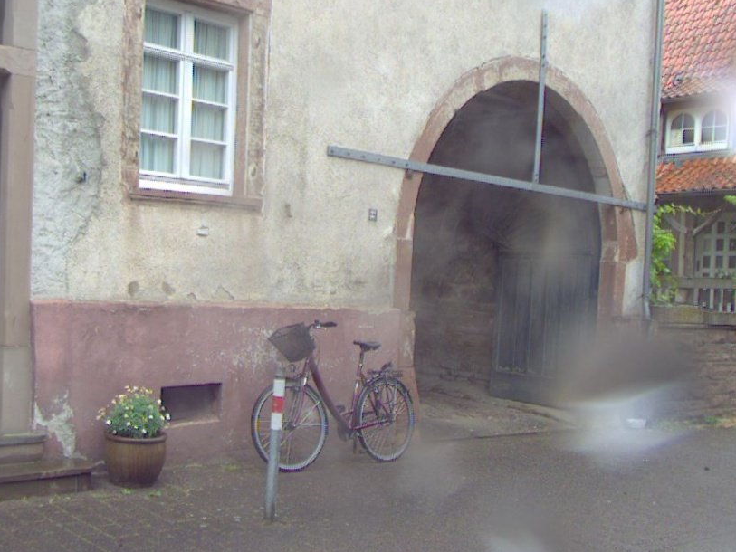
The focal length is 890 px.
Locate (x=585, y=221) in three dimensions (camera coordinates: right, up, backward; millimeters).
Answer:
(2639, 640, -11671)

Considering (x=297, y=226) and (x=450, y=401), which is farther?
(x=450, y=401)

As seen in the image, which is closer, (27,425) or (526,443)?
(27,425)

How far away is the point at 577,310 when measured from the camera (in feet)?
38.3

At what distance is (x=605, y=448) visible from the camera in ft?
30.2

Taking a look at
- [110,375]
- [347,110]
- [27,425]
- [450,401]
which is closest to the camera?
[27,425]

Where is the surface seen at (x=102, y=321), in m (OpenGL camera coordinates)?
(-1.93, -0.31, -6.28)

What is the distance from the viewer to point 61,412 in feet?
19.8

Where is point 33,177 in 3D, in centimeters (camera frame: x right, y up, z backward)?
(-233, 66, -597)

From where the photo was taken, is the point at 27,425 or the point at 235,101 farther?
the point at 235,101

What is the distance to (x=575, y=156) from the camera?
11845 mm

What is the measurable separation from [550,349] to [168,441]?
6.48 metres

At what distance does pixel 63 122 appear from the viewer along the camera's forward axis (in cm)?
612

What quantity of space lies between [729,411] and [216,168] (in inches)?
341

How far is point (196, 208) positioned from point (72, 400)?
5.87ft

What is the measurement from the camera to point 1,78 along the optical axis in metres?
5.84

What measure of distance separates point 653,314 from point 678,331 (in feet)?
2.07

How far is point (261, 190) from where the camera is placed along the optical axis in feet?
24.5

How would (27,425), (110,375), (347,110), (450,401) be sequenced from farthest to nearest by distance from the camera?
(450,401) > (347,110) > (110,375) > (27,425)

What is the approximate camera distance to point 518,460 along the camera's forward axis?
8053 millimetres

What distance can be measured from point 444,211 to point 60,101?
7953mm

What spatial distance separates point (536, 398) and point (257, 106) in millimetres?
6205

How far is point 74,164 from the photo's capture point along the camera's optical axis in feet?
20.3
